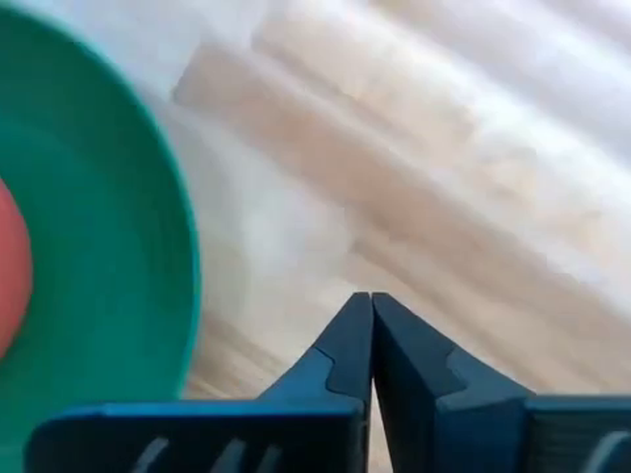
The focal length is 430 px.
### The surface at (254,241) and the surface at (409,206): distance (inches)? Digits only.
3

### Q: distance between the surface at (259,41) and the surface at (158,188) (inches)? Digits only.
4

### Depth to the surface at (254,241), please. Report lengths in inches. Digits only.
9

